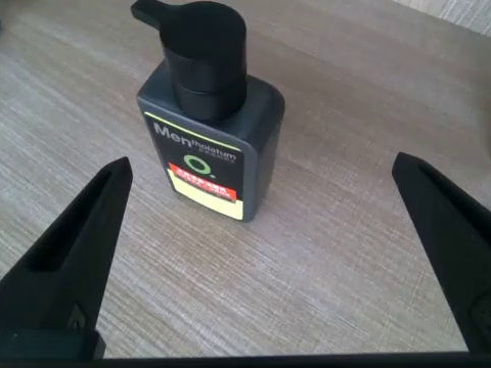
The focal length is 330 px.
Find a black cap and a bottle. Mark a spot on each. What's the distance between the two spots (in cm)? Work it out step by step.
Black cap: at (201, 27), depth ≈ 12.1 cm
Bottle: at (212, 108), depth ≈ 13.5 cm
Gap in the image plane ≈ 2.7 cm
Depth gap = 13.5 - 12.1 = 1.4 cm
Straight-line distance = √(gap in the image plane² + depth gap²) = √(2.7² + 1.4²) = 3.0 cm
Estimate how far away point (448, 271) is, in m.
0.091
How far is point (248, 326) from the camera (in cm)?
19.8
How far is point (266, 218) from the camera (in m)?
0.232
